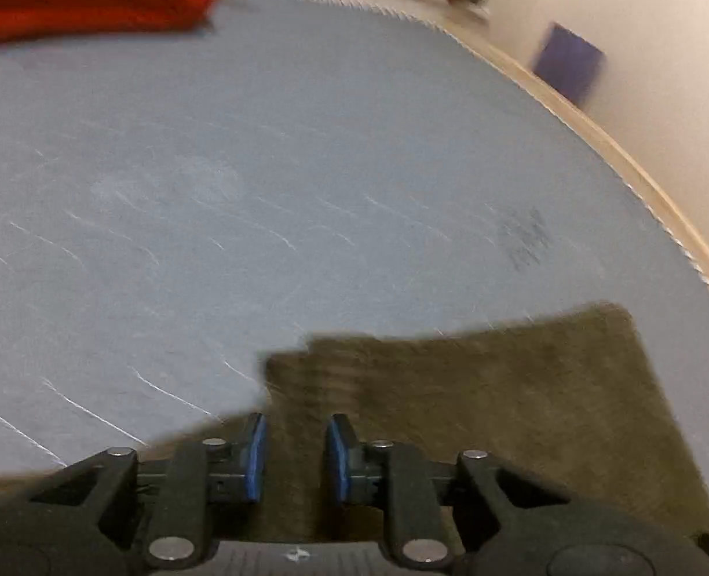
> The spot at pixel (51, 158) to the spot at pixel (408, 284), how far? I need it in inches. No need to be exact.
13 inches
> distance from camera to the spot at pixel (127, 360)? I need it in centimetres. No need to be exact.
20 centimetres
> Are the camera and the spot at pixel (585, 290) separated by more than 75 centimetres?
no
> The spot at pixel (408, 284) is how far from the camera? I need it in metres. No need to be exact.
0.32 metres
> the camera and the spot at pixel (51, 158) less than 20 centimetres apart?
no
